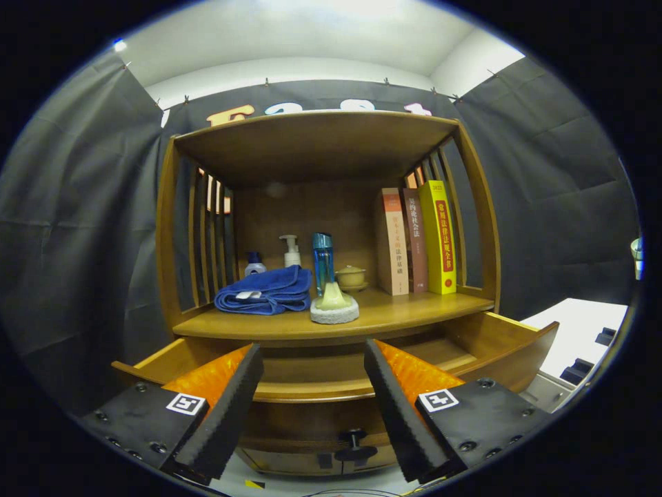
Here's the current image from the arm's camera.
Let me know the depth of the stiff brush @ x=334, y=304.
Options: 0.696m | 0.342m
0.342m
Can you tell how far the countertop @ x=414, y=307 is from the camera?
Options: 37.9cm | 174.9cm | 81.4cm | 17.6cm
37.9cm
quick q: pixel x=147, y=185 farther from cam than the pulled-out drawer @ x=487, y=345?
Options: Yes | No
Yes
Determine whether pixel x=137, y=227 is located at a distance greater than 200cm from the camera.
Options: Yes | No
No
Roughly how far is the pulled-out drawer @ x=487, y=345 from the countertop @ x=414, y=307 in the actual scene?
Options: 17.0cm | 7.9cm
17.0cm
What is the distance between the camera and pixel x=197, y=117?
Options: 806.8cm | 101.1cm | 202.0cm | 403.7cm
101.1cm
